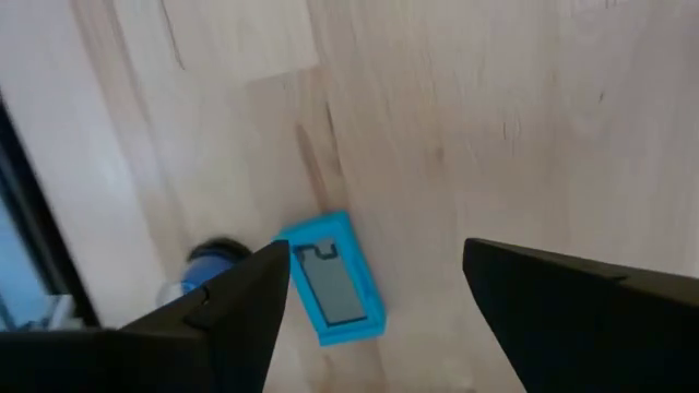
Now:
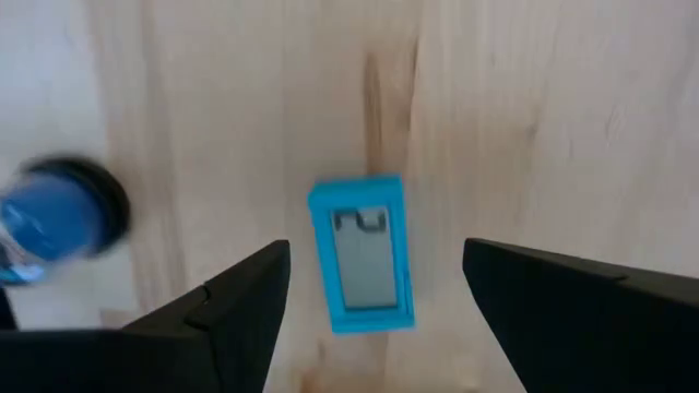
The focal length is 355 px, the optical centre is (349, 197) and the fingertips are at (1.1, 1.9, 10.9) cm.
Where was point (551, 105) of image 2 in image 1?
[448, 128]
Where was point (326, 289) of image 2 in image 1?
[307, 310]
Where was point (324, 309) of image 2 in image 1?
[309, 326]
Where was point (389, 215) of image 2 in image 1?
[337, 244]
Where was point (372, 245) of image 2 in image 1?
[333, 269]
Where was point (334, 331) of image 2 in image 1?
[322, 343]
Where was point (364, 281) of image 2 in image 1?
[335, 299]
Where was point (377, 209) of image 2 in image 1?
[327, 240]
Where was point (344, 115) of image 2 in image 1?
[290, 170]
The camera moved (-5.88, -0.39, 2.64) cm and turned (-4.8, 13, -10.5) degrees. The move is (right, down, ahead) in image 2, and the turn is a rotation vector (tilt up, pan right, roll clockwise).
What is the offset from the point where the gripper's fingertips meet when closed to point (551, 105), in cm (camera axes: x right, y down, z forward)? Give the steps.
In image 1: (448, 128)
Lens distortion: small
Corrected for the turn = (448, 128) rotated by (4.8, -13, 10.5) degrees = (380, 112)
Disparity in x = 380 - 551 = -171 px
Pixels from centre = 380 - 349 = 31 px
Depth = (focal length * move right - pixels from centre * move ahead) / disparity = (355 * (-5.88) - 31 * 2.64) / (-171) = (-2087.4 - 81.84) / (-171) = -2169.24 / (-171) = 12.7 cm
Right of the camera = (x - centre x) * depth / focal length = (551 - 349) * 12.7 / 355 = 7.2 cm
Down from the camera = (y - centre y) * depth / focal length = (105 - 197) * 12.7 / 355 = -3.3 cm
Offset = (right, down, depth) - fingertips = (7.2, -3.3, 12.7) - (1.1, 1.9, 10.9) = (6.1, -5.2, 1.8) cm
Between the fingers? no
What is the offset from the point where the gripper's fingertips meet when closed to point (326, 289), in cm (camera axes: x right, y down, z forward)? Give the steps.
In image 1: (307, 310)
Lens distortion: small
Corrected for the turn = (307, 310) rotated by (4.8, -13, 10.5) degrees = (205, 266)
Disparity in x = 205 - 326 = -121 px
Pixels from centre = 205 - 349 = -144 px
Depth = (focal length * move right - pixels from centre * move ahead) / disparity = (355 * (-5.88) - (-144) * 2.64) / (-121) = (-2087.4 - (-380.16)) / (-121) = -1707.24 / (-121) = 14.1 cm
Right of the camera = (x - centre x) * depth / focal length = (326 - 349) * 14.1 / 355 = -0.9 cm
Down from the camera = (y - centre y) * depth / focal length = (289 - 197) * 14.1 / 355 = 3.7 cm
Offset = (right, down, depth) - fingertips = (-0.9, 3.7, 14.1) - (1.1, 1.9, 10.9) = (-2.0, 1.8, 3.2) cm
Between the fingers? no
